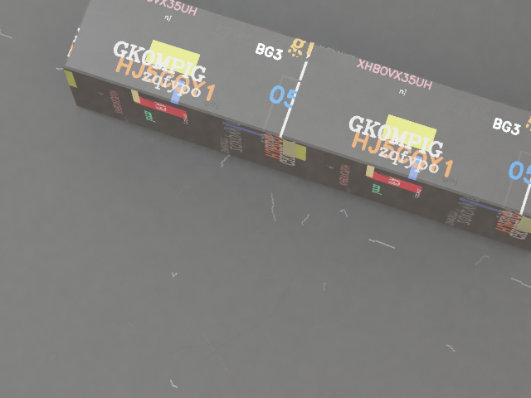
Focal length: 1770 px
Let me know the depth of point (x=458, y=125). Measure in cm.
63.7 centimeters.
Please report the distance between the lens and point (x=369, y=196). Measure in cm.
67.3 centimeters.
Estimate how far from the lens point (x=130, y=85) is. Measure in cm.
64.1 centimeters.
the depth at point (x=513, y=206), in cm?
62.9 centimeters.
